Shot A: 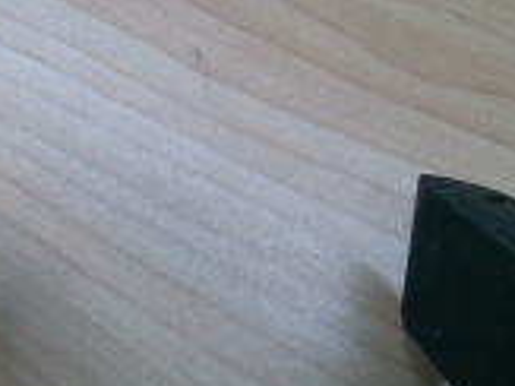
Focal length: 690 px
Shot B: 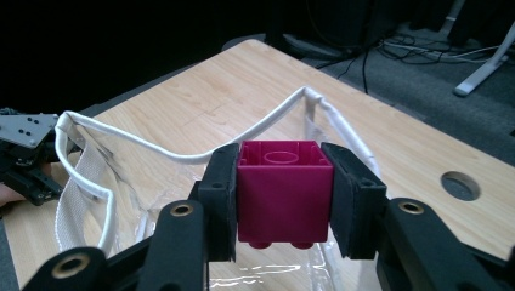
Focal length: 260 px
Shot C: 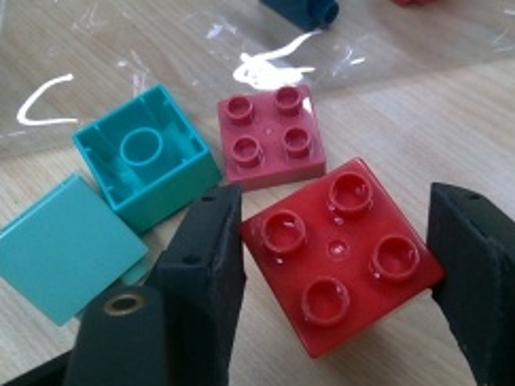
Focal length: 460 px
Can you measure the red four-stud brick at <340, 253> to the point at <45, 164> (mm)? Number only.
125
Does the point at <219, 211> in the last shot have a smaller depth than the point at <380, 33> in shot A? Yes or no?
Yes
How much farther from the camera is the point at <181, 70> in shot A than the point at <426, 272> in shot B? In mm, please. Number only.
79
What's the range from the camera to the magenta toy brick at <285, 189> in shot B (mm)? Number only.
88
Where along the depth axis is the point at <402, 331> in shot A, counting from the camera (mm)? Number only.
109
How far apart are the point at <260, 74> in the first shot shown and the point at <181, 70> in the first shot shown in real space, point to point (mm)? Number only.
15
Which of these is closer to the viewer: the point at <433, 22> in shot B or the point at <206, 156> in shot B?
point at <206, 156> in shot B
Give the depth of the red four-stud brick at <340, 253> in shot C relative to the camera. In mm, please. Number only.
83
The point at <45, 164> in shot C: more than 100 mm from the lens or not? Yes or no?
Yes
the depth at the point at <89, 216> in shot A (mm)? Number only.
110
